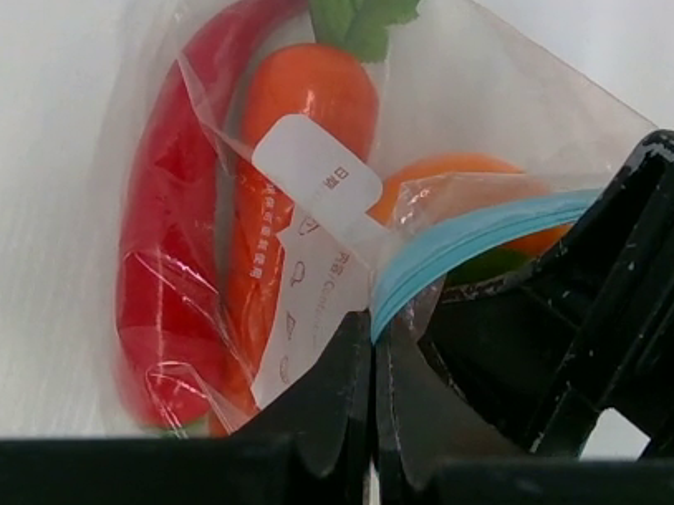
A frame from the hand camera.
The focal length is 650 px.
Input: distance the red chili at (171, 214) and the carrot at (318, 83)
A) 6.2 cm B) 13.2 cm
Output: A)
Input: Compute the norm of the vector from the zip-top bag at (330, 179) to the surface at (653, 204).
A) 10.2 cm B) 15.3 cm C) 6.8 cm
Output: A)
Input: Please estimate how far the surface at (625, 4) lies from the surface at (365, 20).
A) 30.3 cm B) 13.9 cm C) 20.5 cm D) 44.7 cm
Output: B)
